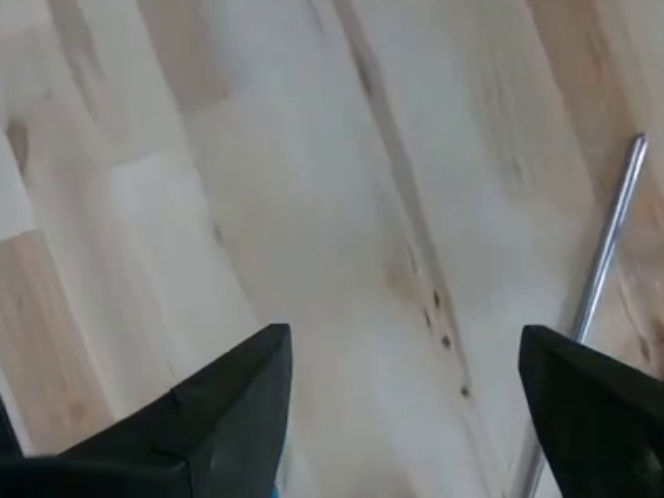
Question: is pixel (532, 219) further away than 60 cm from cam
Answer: No.

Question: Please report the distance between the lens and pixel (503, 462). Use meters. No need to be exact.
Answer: About 0.26 m.

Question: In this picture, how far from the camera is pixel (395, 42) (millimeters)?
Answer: About 260 mm.

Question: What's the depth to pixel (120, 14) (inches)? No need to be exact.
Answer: About 11 in.

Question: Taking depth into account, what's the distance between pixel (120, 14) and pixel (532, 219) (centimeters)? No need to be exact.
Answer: About 23 cm.

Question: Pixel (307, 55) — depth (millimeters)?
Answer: About 265 mm.

